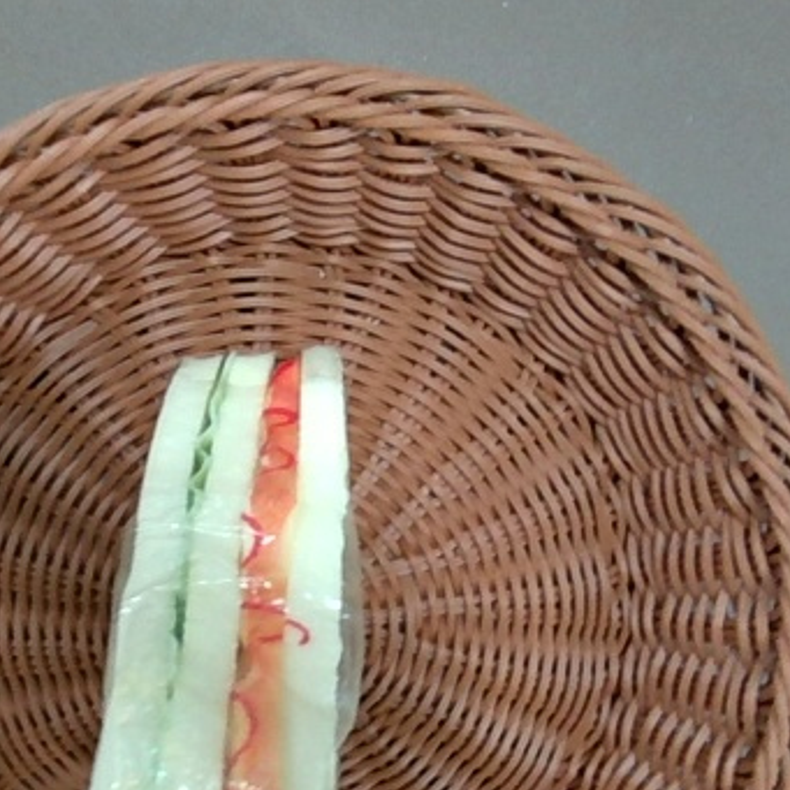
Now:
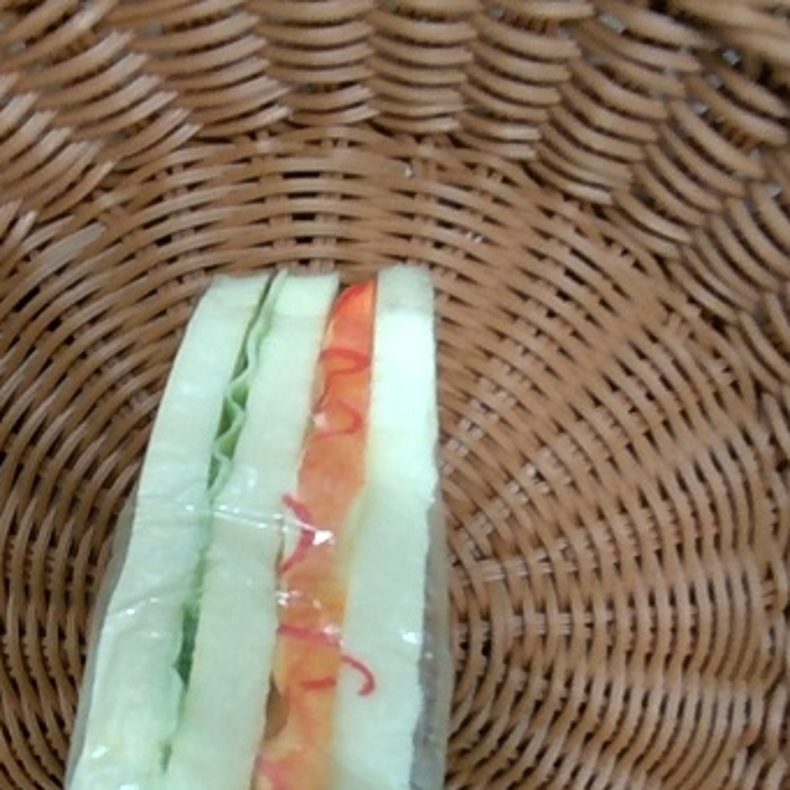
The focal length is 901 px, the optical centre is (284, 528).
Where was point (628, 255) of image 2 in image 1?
[489, 328]
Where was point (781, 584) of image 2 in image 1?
[623, 567]
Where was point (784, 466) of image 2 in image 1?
[616, 478]
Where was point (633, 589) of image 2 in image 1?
[509, 576]
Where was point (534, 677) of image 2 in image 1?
[440, 648]
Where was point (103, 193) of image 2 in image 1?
[95, 298]
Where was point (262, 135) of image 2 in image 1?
[213, 251]
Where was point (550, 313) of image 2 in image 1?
[432, 373]
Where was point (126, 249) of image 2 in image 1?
[114, 338]
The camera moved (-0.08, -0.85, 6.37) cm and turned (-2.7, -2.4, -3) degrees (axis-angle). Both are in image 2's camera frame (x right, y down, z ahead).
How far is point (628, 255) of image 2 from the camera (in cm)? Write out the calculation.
In image 1: (489, 328)
Lens distortion: small
Corrected for the turn = (489, 328) rotated by (2.7, 2.4, 3) degrees = (543, 293)
Disparity in x = 543 - 628 = -85 px
Pixels from centre = 543 - 284 = 259 px
Depth = (focal length · move right - pixels from centre · move ahead) / disparity = (901 · (-0.08) - 259 · 6.37) / (-85) = (-72.08 - 1649.83) / (-85) = -1721.91 / (-85) = 20.3 cm
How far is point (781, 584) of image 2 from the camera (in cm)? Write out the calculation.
In image 1: (623, 567)
Lens distortion: small
Corrected for the turn = (623, 567) rotated by (2.7, 2.4, 3) degrees = (665, 544)
Disparity in x = 665 - 781 = -116 px
Pixels from centre = 665 - 284 = 381 px
Depth = (focal length · move right - pixels from centre · move ahead) / disparity = (901 · (-0.08) - 381 · 6.37) / (-116) = (-72.08 - 2426.97) / (-116) = -2499.05 / (-116) = 21.5 cm
